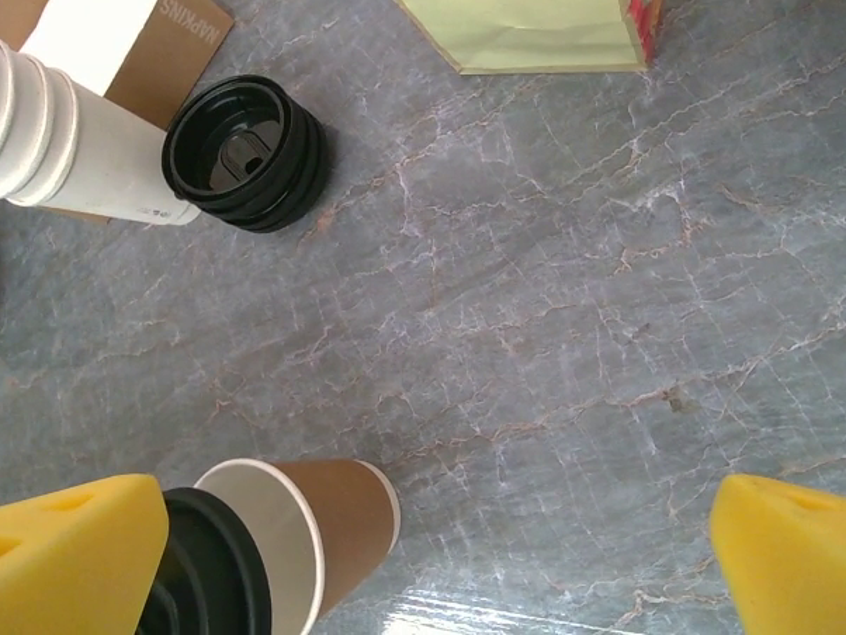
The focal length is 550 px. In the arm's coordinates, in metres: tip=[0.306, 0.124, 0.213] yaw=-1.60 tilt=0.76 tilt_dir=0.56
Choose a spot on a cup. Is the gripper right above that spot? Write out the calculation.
Cup: at (322, 521)
Going straight down, the gripper lands at: (628, 422)
Error right in the image ≈ -0.117 m
Error up in the image ≈ -0.041 m
Image right, in the arm's axes = (cos(yaw), sin(yaw)) = (cos(-1.60), sin(-1.60)) = (-0.029, -1.000)
Image up, in the arm's axes = (-sin(yaw), cos(yaw)) = (1.000, -0.029)
Move = error right * image right + error up * image up = -0.117 * (-0.029, -1.000) + (-0.041) * (1.000, -0.029) = (-0.038, 0.118) m
New position = tip + move = (0.306, 0.124) + (-0.038, 0.118) = (0.268, 0.242) m
Distance to move = sqrt((-0.038)^2 + 0.118^2) = 0.124 m
Lined up (within 0.02 m)? 0.124 >= 0.02, so no
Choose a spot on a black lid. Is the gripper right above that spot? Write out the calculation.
Black lid: at (210, 589)
Going straight down, the gripper lands at: (628, 422)
Error right in the image ≈ -0.123 m
Error up in the image ≈ -0.054 m
Image right, in the arm's axes = (cos(yaw), sin(yaw)) = (cos(-1.60), sin(-1.60)) = (-0.029, -1.000)
Image up, in the arm's axes = (-sin(yaw), cos(yaw)) = (1.000, -0.029)
Move = error right * image right + error up * image up = -0.123 * (-0.029, -1.000) + (-0.054) * (1.000, -0.029) = (-0.050, 0.125) m
New position = tip + move = (0.306, 0.124) + (-0.050, 0.125) = (0.256, 0.249) m
Distance to move = sqrt((-0.050)^2 + 0.125^2) = 0.135 m
Lined up (within 0.02 m)? 0.135 >= 0.02, so no
